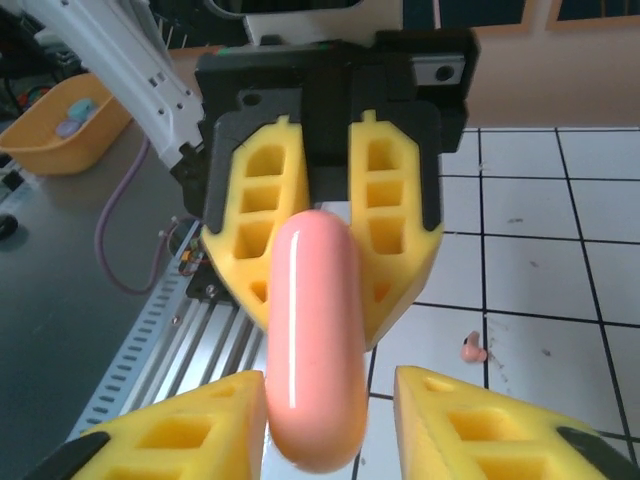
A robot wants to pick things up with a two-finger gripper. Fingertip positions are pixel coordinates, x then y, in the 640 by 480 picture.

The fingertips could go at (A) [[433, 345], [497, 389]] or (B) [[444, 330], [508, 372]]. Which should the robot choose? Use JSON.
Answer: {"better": "B", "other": "slips"}

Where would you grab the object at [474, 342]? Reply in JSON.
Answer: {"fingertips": [[443, 331], [508, 371]]}

